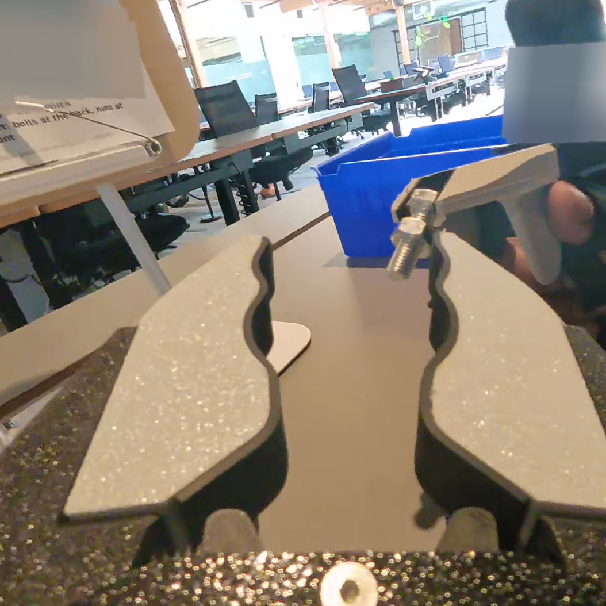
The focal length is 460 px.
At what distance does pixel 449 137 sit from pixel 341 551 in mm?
518

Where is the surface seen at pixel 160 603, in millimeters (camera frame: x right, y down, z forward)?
(-14, 31, 52)

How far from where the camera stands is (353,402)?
0.278 m

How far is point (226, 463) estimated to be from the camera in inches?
2.71

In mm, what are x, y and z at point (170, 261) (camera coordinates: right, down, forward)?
(-174, -59, 649)

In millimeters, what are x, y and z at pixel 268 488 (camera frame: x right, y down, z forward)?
(-5, 29, 77)

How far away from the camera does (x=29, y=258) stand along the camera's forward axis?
6.355 feet

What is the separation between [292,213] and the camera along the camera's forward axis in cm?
74.0

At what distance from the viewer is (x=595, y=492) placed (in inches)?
2.35

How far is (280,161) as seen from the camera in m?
2.936

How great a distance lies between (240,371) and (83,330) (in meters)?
0.455

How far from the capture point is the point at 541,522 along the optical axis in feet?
0.193

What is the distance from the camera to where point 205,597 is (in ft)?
0.169

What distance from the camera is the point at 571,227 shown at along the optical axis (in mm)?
179
